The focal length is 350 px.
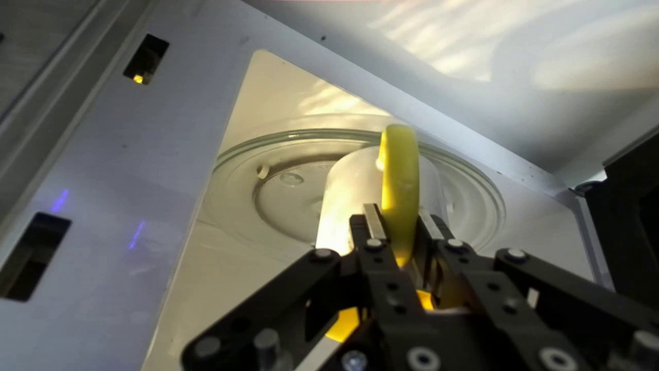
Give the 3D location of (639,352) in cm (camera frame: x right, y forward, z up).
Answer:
(7.4, 8.3, -3.9)

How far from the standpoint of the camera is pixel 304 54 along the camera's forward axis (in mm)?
206

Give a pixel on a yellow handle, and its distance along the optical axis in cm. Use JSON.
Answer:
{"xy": [401, 175], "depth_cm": 15.6}

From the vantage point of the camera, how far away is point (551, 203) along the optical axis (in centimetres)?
28.4

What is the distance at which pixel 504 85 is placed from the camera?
244mm

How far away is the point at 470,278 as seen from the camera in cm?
10.1

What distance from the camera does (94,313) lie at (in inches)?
4.19

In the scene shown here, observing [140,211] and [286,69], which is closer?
[140,211]

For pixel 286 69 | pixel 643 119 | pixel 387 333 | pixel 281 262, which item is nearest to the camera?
pixel 387 333

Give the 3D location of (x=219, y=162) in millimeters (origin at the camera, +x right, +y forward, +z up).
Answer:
(-78, 264, 17)

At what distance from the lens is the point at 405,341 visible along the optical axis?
0.074m

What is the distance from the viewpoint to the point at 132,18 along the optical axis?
0.146 metres

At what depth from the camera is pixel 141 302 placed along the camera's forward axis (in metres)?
0.114

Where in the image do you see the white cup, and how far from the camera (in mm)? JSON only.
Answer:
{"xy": [345, 196], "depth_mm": 196}

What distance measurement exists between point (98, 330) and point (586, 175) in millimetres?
346

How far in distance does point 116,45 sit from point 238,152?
0.119 m

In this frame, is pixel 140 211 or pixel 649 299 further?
pixel 649 299

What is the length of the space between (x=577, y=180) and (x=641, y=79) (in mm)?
96

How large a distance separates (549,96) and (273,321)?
0.825ft

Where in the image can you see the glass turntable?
(288, 206)
